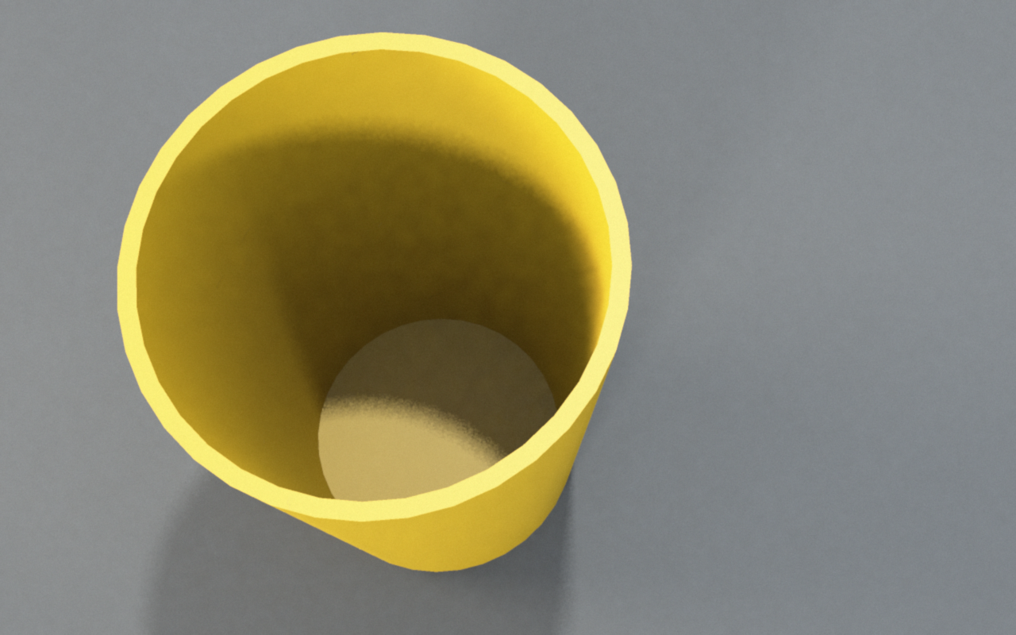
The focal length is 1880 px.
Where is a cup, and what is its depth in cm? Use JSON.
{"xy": [380, 293], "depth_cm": 38.4}
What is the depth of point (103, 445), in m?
0.401
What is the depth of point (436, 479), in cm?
39.0
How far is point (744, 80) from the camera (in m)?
0.418
